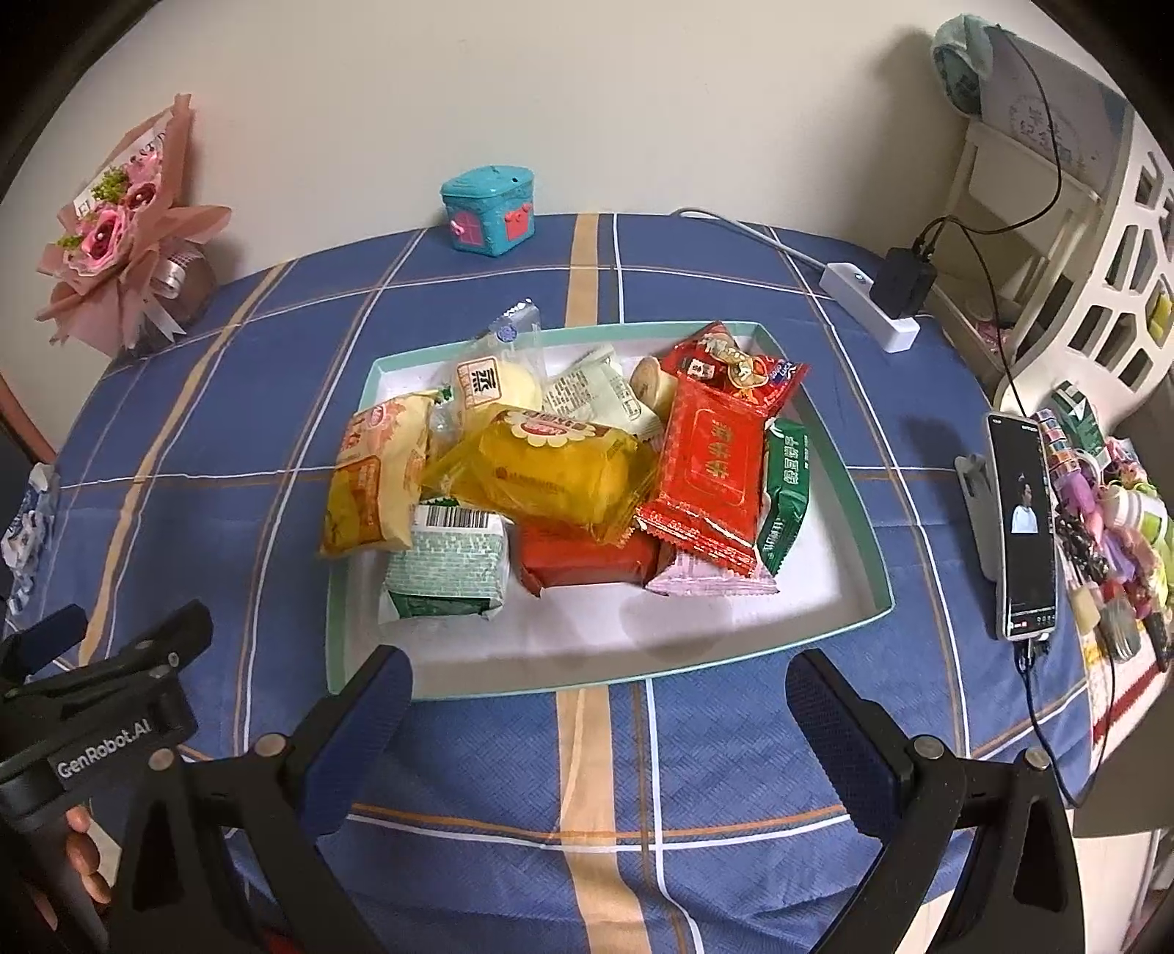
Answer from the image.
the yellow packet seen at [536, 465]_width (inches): 2.0
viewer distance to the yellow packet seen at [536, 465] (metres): 0.192
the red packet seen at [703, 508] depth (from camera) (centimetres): 19.6
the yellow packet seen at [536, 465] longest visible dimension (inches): 3.7
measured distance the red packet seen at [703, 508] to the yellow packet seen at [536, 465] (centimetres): 7.5
